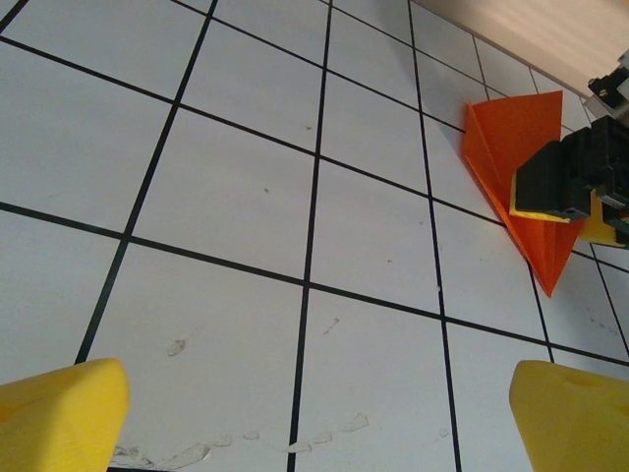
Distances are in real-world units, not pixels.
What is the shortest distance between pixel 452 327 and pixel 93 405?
0.744 feet

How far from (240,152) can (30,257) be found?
128 mm

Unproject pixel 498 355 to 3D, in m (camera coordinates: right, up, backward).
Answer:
(0.127, -0.080, -0.264)

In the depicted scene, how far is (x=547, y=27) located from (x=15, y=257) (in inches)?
24.87

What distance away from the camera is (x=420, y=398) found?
8.79 inches

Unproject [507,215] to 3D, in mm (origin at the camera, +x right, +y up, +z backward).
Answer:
(168, 19, -334)

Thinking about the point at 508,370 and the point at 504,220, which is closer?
the point at 508,370

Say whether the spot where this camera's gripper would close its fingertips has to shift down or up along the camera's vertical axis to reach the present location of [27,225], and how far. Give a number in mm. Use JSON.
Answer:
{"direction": "up", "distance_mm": 40}

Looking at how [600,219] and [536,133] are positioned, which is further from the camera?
[536,133]

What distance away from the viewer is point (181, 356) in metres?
0.181

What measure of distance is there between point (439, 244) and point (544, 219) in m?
0.086

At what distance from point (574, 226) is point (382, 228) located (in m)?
0.177

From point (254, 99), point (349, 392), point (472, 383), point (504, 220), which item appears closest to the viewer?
point (349, 392)

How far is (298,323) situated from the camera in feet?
0.699

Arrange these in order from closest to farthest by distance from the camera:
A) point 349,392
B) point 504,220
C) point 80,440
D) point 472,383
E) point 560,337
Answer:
point 80,440
point 349,392
point 472,383
point 560,337
point 504,220

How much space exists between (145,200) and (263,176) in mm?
74

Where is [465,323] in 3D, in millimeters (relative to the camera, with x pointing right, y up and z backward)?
(104, -58, -265)

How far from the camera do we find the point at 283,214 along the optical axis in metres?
0.242

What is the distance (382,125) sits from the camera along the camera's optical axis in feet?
1.075

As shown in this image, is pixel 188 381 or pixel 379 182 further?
pixel 379 182

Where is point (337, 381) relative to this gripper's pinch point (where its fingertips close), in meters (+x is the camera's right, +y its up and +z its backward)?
(0.012, -0.042, -0.114)

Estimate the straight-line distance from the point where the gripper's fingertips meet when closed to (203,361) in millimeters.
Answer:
107

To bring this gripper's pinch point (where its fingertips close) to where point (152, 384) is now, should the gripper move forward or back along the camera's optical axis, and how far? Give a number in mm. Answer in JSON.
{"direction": "forward", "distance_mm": 77}

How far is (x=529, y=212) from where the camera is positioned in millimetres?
299

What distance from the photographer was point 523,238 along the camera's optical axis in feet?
1.078

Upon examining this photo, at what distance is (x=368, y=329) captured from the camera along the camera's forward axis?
23.0 cm

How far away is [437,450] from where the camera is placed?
0.700 ft
